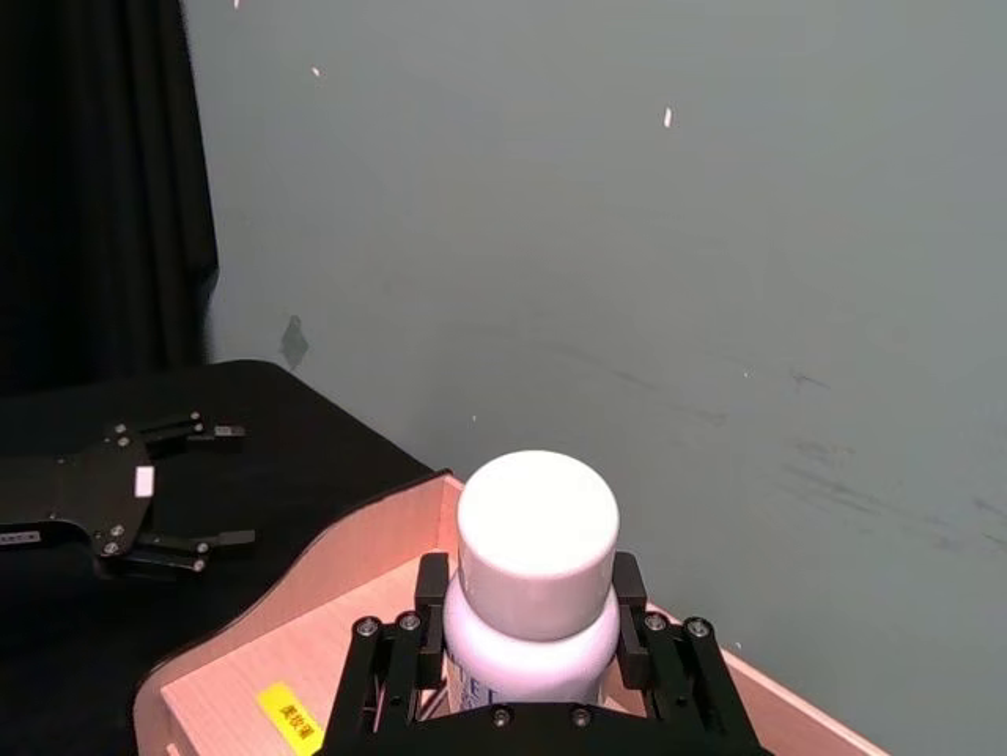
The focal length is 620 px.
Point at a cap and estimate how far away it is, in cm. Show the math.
Position in the image: (537, 512)
Endpoints: (538, 451), (538, 640)
Span in pixels = 640 - 451 = 189 px
Real span: about 4.0 cm
Distance = focal length * real span / span in pixels = 620 * 4.0 / 189 = 13.1 cm
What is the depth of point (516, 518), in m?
0.128
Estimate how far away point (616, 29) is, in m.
0.422
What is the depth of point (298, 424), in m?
0.711
